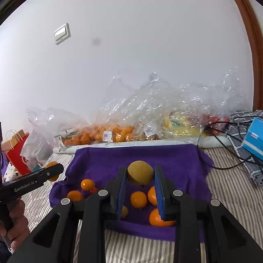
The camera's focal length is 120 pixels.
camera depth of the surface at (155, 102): 0.388 meters
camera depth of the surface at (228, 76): 0.297 meters
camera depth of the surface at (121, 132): 0.430 meters
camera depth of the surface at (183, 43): 0.324 meters
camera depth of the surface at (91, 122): 0.541 meters
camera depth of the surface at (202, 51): 0.321 meters
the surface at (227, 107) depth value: 0.339 meters
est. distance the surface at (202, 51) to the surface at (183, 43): 0.074 meters
